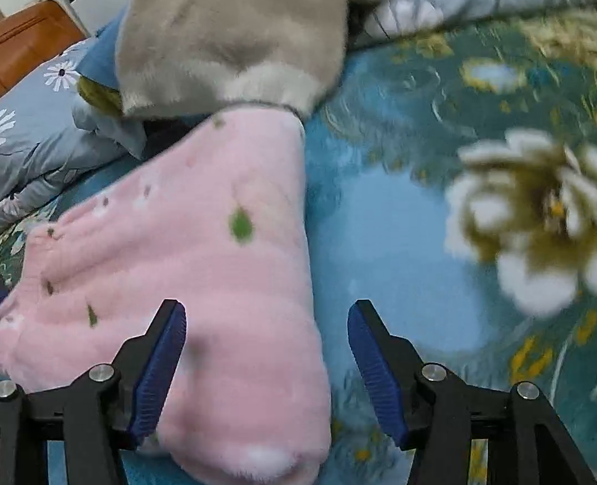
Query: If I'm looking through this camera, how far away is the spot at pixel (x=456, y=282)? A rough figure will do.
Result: 0.19 metres
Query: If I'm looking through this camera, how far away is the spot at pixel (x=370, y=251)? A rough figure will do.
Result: 0.23 metres
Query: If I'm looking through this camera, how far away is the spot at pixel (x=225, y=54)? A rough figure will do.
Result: 0.39 metres
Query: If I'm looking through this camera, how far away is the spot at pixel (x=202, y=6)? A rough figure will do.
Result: 0.37 metres
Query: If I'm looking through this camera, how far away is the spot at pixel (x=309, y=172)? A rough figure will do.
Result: 0.32 metres
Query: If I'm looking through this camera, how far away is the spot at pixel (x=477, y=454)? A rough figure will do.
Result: 0.13 metres
